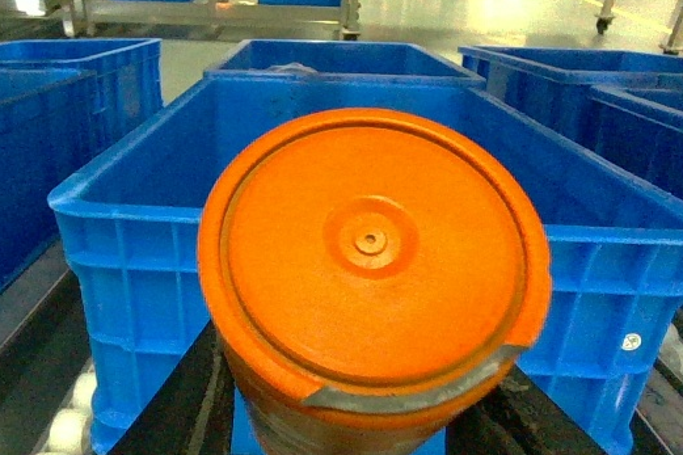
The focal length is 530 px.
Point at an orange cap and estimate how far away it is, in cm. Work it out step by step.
Position in the image: (372, 255)
Opposite edges: (199, 262), (546, 242)
Apparent size = √((546 − 199)² + (262 − 242)²) = 348 px
Actual size ≈ 4.3 cm
Depth = focal length × actual size / apparent size = 530 × 4.3 / 348 = 6.5 cm
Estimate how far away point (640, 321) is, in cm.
26.1
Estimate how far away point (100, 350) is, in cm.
28.2
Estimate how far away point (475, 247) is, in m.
0.06
